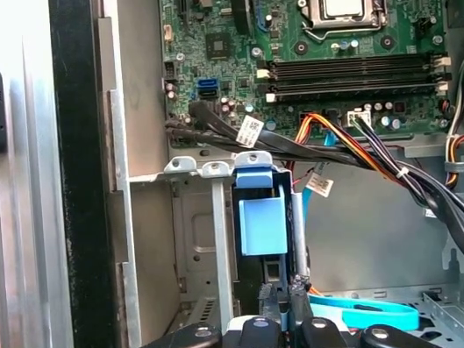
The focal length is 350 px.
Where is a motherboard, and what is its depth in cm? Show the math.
Position in the image: (276, 36)
Opposite edges: (163, 44), (445, 44)
Apparent size = 445 - 163 = 282 px
Real size ≈ 24.4 cm
Distance from the camera = focal length × real size / apparent size = 350 × 24.4 / 282 = 30.3 cm
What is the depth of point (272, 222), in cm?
16.2
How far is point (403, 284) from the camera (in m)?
0.322
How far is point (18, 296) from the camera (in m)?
0.324
